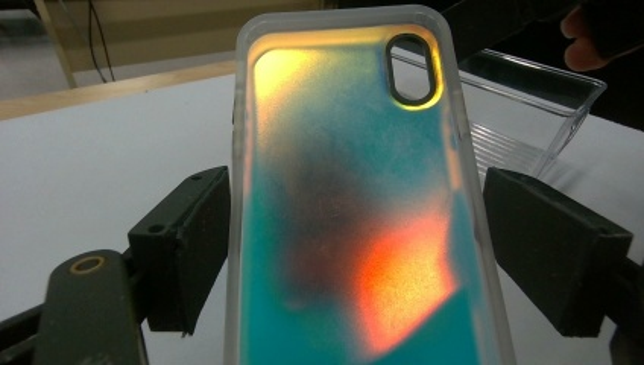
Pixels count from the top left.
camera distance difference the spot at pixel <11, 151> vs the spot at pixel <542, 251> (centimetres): 18.4
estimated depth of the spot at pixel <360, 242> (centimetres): 8.3
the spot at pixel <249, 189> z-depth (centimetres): 8.8
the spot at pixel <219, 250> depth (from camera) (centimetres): 8.7
